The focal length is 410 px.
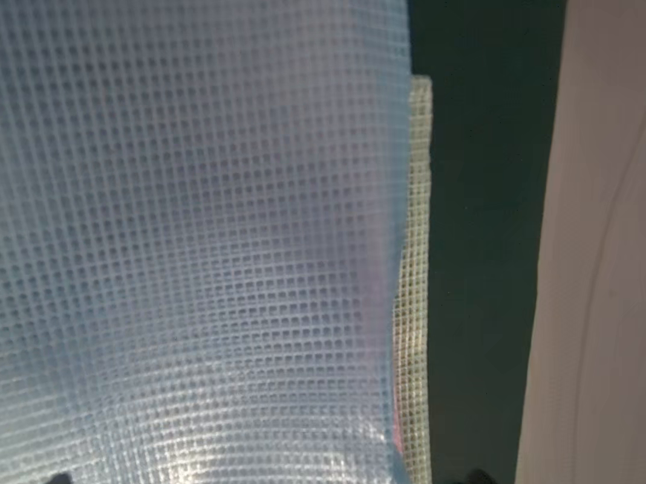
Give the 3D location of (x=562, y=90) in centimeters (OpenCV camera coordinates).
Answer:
(8.0, -4.8, 16.1)

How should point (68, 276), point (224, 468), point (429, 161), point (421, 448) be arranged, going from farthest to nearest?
point (421, 448) → point (429, 161) → point (224, 468) → point (68, 276)

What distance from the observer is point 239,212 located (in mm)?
107

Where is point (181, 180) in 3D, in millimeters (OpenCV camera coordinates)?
(-36, -14, 100)

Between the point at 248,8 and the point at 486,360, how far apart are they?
146 mm

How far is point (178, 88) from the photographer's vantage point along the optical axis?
96mm

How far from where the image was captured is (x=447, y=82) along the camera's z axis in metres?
0.136

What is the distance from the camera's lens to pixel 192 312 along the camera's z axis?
106 mm

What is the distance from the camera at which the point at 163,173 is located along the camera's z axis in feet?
0.319

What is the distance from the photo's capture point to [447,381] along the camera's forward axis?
165 millimetres

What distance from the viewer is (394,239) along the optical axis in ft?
0.435

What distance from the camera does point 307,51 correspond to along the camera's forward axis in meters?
0.108

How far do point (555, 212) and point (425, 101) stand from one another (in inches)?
2.97

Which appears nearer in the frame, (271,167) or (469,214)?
(271,167)

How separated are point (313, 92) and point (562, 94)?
0.099m

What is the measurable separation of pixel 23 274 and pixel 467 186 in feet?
0.447

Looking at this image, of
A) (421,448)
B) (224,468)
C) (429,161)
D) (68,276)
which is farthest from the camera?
(421,448)

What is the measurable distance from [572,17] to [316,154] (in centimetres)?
10.4

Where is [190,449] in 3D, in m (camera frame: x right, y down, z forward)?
(-0.039, 0.057, 0.112)

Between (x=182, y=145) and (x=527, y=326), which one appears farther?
(x=527, y=326)

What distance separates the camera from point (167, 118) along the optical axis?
0.314ft

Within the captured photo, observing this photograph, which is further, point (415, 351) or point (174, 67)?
point (415, 351)

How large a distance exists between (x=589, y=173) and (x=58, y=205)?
7.03 inches
